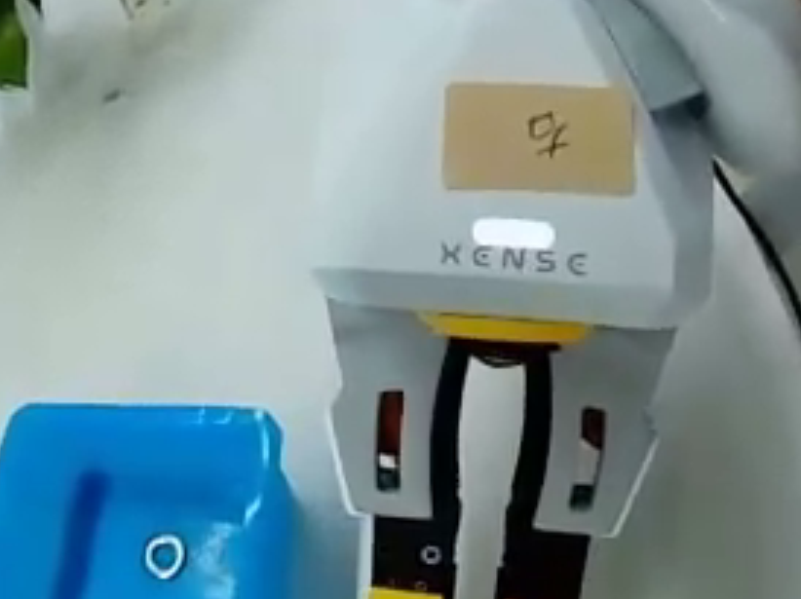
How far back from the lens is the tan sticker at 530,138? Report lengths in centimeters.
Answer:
Around 8.4 centimeters.
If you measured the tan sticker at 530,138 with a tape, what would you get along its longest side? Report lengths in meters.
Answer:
Around 0.027 meters, longest side.
